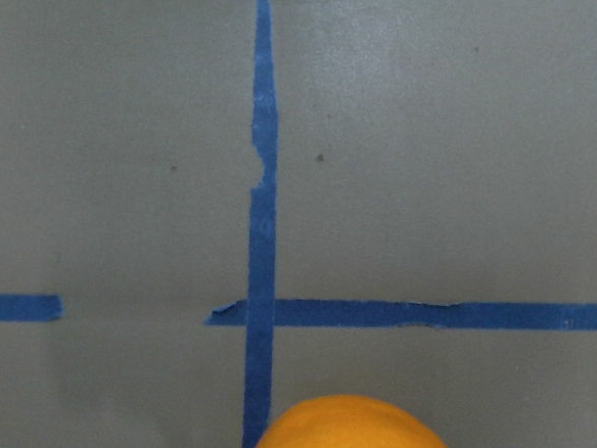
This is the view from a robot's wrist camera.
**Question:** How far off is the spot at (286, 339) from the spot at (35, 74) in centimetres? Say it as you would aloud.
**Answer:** fourteen centimetres

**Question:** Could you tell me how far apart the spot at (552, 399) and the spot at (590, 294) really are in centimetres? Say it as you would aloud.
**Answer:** four centimetres

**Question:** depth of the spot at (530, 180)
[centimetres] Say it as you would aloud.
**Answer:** eighteen centimetres

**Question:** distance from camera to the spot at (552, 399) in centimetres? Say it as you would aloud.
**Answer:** seventeen centimetres

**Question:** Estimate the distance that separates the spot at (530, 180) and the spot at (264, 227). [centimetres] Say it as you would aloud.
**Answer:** ten centimetres

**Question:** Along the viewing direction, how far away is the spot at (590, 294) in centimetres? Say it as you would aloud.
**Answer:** eighteen centimetres

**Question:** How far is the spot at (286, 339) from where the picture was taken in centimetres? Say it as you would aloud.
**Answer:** seventeen centimetres

